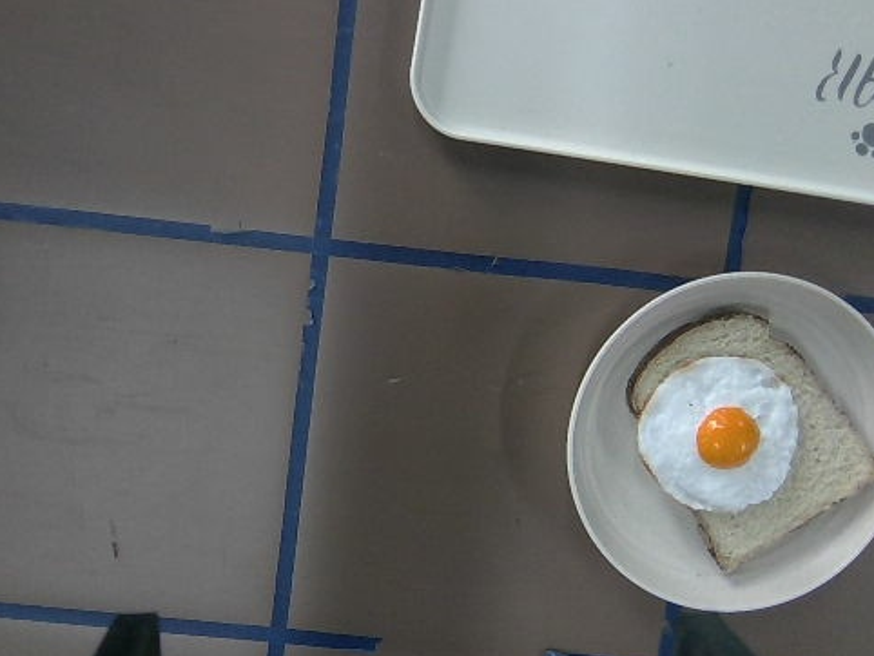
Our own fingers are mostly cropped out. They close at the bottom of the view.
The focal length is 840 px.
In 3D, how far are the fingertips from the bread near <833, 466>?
42.5 cm
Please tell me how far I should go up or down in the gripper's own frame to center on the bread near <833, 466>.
5.5 cm down
